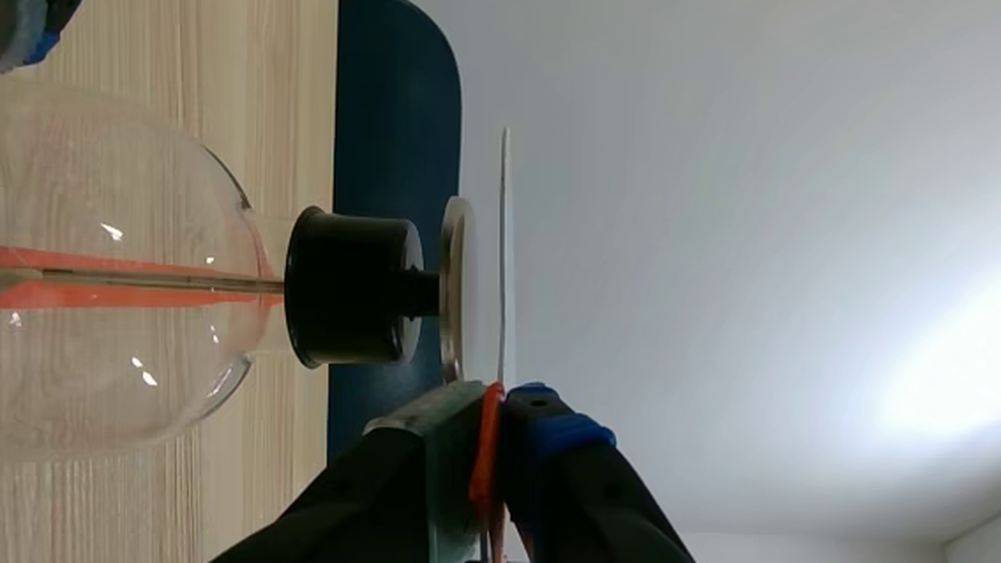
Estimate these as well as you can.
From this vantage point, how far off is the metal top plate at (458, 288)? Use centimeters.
15.1 cm

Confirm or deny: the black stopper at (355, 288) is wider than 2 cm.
yes

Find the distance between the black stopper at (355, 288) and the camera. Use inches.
6.1 in

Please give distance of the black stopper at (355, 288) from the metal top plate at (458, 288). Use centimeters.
2.4 cm

